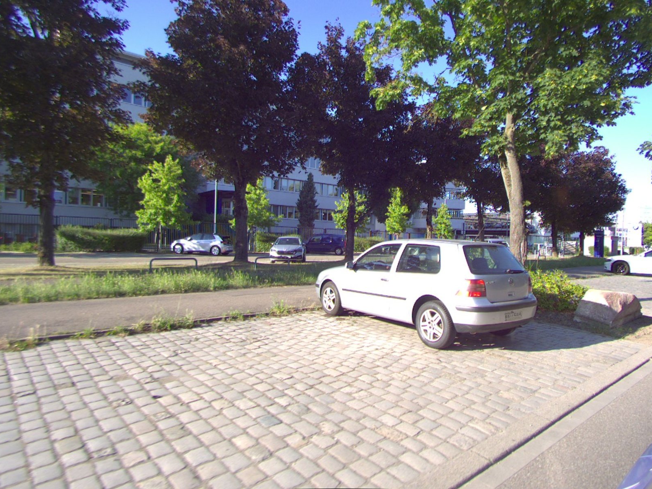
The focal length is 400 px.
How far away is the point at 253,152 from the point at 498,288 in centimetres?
1340

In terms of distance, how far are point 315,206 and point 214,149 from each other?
35.9 meters

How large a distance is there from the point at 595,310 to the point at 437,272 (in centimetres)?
388

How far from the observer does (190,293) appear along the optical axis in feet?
28.6

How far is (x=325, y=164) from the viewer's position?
23.2m

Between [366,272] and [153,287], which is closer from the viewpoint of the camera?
[366,272]

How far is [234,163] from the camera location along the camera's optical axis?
665 inches

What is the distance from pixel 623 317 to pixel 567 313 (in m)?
0.89

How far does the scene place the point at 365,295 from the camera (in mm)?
6687

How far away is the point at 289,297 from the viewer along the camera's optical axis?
8.66 meters

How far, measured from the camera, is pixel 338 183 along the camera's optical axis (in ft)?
68.8

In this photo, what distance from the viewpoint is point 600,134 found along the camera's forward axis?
823 cm

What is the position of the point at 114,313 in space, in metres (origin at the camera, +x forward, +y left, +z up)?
(6.11, 3.12, -0.98)

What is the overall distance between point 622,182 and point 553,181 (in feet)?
40.3

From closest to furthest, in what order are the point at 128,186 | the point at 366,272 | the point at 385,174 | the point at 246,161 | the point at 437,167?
the point at 366,272, the point at 246,161, the point at 385,174, the point at 437,167, the point at 128,186

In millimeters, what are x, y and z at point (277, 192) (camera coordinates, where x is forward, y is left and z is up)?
(55076, 6485, 6722)

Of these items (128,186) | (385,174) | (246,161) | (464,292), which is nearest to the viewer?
(464,292)

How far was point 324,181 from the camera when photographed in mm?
59791

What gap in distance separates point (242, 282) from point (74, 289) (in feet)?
11.4

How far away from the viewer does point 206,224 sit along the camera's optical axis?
4208cm

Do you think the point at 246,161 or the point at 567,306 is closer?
the point at 567,306

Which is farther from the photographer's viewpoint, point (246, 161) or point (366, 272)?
point (246, 161)

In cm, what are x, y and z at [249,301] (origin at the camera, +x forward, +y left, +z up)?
(800, 149, -107)
